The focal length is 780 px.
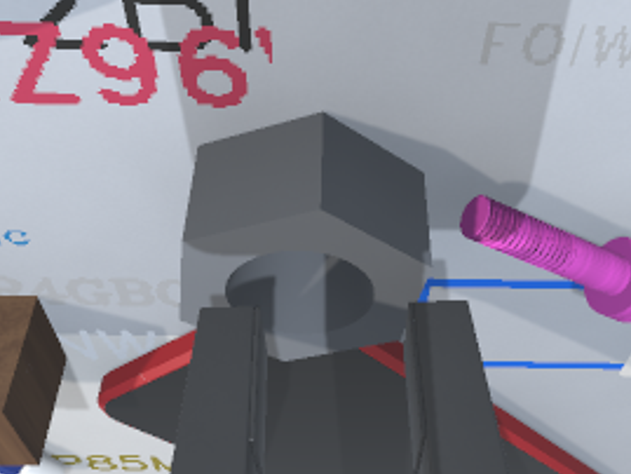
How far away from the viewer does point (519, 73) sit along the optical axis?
115 millimetres

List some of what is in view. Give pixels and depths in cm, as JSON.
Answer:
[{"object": "bolt", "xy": [611, 275], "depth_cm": 13.8}, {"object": "nut", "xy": [306, 207], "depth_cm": 11.1}, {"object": "phone", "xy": [353, 437], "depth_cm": 20.1}]

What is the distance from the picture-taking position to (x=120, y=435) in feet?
0.728

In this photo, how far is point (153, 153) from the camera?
0.131m

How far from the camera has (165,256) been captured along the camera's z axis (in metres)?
0.155

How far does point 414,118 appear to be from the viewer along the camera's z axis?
123mm

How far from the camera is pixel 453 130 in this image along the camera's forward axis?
125mm

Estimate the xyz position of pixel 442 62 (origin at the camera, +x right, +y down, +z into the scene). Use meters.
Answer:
(0.019, -0.026, 0.114)

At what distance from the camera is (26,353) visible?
16.2 centimetres

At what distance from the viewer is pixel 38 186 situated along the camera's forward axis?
0.139 meters
